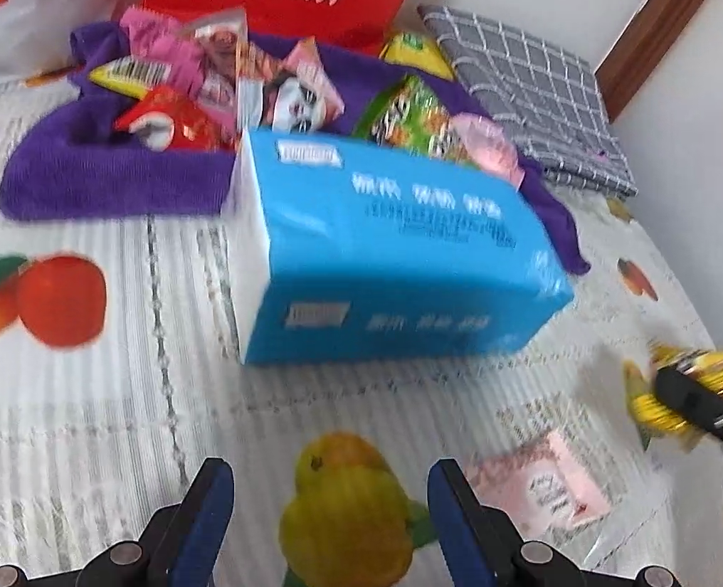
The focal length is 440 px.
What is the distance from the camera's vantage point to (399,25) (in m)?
0.455

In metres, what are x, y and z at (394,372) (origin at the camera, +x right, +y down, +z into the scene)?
(0.015, 0.035, 0.195)

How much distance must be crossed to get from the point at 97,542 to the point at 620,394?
30.6 centimetres

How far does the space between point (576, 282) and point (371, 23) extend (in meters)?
0.287

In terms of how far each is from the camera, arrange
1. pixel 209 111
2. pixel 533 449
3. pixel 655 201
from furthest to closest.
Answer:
1. pixel 655 201
2. pixel 209 111
3. pixel 533 449

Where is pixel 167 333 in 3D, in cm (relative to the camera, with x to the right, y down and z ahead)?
(-7.8, 1.5, 16.4)

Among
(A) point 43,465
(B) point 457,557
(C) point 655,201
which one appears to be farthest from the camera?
(C) point 655,201

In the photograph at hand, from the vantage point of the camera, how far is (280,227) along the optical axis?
143mm

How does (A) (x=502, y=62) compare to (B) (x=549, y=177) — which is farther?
(A) (x=502, y=62)

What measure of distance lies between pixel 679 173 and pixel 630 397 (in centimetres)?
51.7

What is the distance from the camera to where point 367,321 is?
0.551 ft

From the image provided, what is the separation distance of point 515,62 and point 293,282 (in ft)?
1.625

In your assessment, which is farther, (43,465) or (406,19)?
(406,19)

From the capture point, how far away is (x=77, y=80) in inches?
7.60

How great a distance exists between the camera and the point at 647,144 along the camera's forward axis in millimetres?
597

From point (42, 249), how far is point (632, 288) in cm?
45.3

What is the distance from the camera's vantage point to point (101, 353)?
0.147 meters

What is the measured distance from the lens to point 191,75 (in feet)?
0.729

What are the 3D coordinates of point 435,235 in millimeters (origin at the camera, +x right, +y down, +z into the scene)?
(29, -23, 170)

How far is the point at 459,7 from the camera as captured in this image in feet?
1.527

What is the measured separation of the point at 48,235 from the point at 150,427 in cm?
11.0

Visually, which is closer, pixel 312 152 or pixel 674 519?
pixel 312 152

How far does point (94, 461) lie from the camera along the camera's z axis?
12.1 cm
